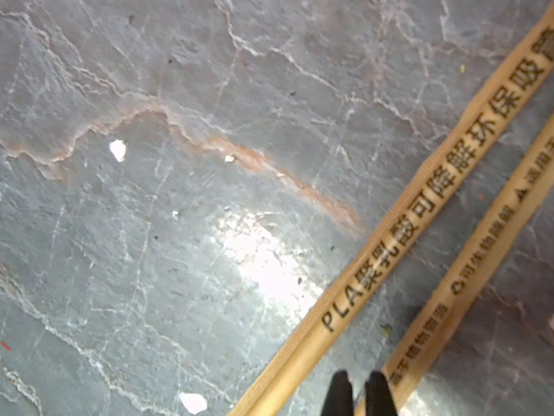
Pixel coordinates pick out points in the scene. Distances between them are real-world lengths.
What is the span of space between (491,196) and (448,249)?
0.061 ft

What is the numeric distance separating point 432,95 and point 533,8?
0.113 feet

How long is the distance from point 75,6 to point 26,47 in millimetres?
22

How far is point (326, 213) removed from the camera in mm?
122

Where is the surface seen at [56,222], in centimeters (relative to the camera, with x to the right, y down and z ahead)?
(-7.1, 0.3, 15.6)

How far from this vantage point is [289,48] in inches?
4.69

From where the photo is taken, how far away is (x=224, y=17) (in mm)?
125

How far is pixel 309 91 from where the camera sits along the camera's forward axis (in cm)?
11.9

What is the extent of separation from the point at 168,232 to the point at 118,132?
0.111 ft

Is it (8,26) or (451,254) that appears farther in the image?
(8,26)

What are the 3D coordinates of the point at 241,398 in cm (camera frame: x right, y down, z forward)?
(-0.9, 5.5, 13.9)

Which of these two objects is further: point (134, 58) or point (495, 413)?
point (134, 58)

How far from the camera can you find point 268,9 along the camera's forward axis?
12.0 centimetres

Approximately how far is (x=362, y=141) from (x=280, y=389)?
0.076 meters

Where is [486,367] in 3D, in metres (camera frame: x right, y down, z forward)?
(0.060, 0.043, 0.110)

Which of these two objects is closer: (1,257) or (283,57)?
(283,57)

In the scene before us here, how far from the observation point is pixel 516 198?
0.098m

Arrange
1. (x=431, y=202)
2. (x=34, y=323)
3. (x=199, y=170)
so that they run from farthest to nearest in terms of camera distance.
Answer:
(x=34, y=323)
(x=199, y=170)
(x=431, y=202)

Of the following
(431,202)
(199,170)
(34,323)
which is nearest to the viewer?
(431,202)

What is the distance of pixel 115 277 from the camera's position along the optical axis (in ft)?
0.493

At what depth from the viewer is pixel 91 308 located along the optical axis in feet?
0.509

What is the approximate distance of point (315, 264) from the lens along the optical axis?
0.409 ft
